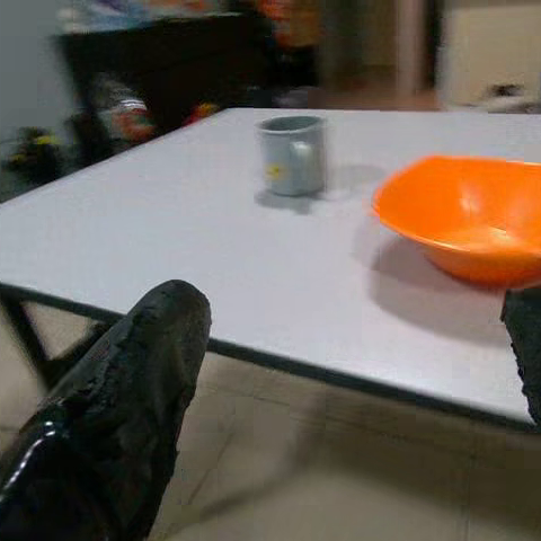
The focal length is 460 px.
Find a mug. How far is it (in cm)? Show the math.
Location: (293, 156)
Edges: (263, 156), (326, 156)
Size in the image = 326 - 263 = 63 px
Real size ≈ 7.9 cm
Distance from the camera = focal length · real size / size in the image = 460 · 7.9 / 63 = 57.7 cm
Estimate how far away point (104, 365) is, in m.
0.065
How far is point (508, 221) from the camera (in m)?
0.433
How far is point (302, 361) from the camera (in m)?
0.328
